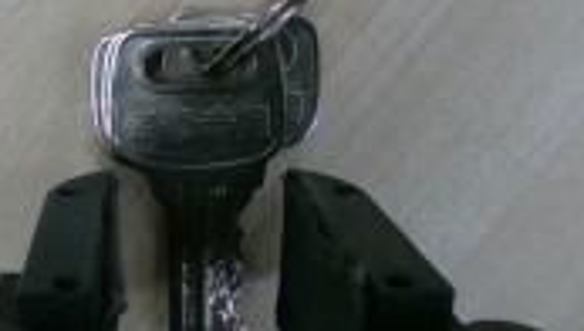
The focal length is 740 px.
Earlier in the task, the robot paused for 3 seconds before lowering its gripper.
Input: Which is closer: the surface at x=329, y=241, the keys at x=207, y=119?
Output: the surface at x=329, y=241
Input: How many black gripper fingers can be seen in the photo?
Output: Two fingers
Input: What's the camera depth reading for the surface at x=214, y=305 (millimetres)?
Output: 97 millimeters
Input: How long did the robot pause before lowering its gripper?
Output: The robot paused for 3 seconds.
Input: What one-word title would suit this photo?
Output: Keys
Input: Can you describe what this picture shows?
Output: Metal keys on a ring lie on a pale surface between two black gripper fingers.
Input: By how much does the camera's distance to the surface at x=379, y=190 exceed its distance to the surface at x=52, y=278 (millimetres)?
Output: 51 millimeters
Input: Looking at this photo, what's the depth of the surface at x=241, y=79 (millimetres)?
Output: 107 millimeters
